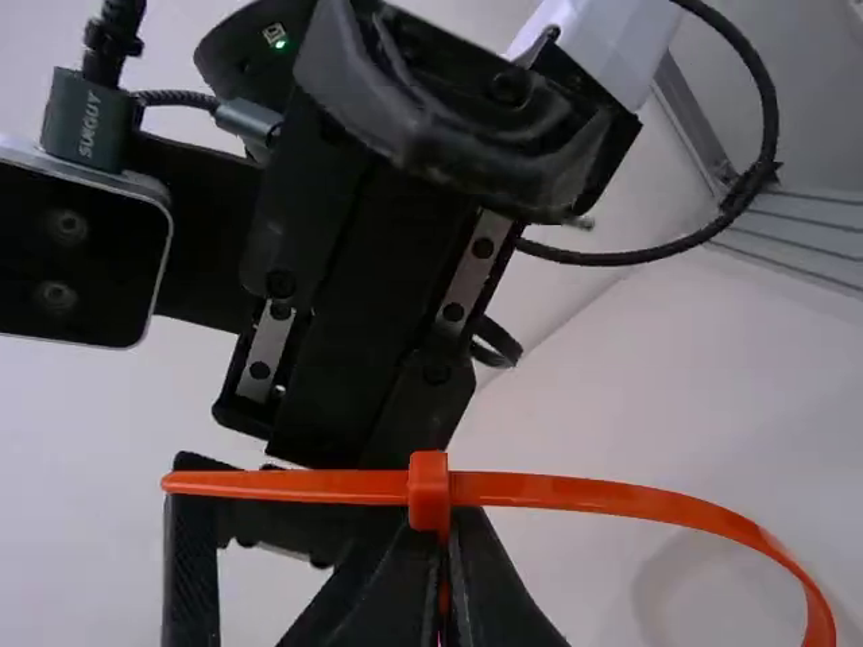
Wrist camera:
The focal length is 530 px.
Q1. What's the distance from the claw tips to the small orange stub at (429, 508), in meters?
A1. 0.018 m

